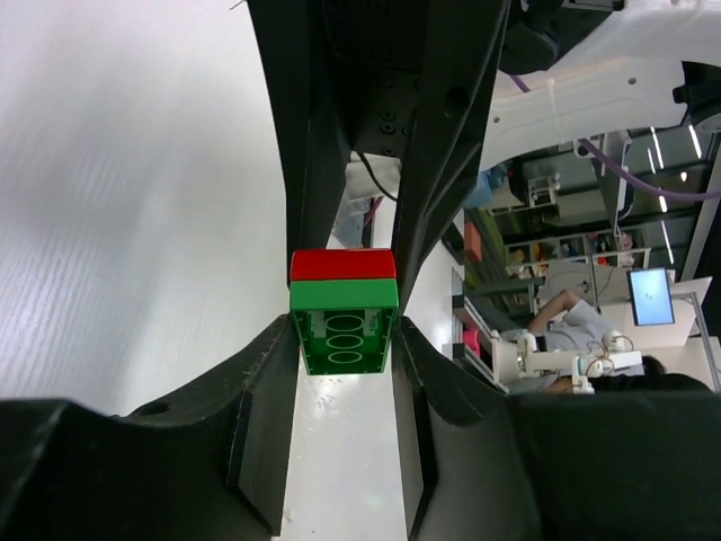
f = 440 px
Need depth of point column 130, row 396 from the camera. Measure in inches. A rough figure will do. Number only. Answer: 11
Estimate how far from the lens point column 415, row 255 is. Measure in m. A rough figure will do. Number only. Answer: 0.17
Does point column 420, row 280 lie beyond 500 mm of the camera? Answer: Yep
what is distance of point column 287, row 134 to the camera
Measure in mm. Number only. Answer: 155
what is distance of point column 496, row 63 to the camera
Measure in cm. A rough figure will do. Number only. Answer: 15
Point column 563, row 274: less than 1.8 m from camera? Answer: Nope
